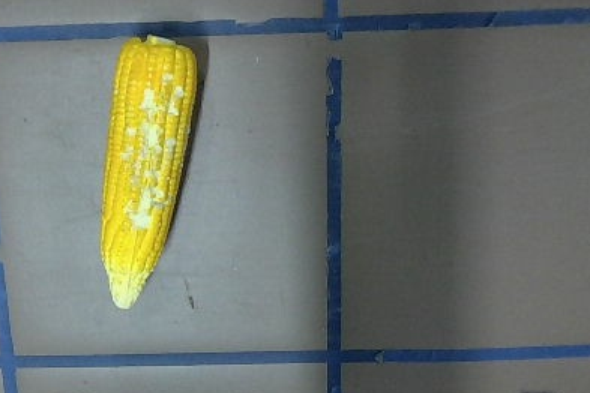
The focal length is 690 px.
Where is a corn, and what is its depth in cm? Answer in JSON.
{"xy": [155, 83], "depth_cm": 42.0}
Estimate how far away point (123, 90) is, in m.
0.42
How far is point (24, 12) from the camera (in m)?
0.46
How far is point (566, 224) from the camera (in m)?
0.48
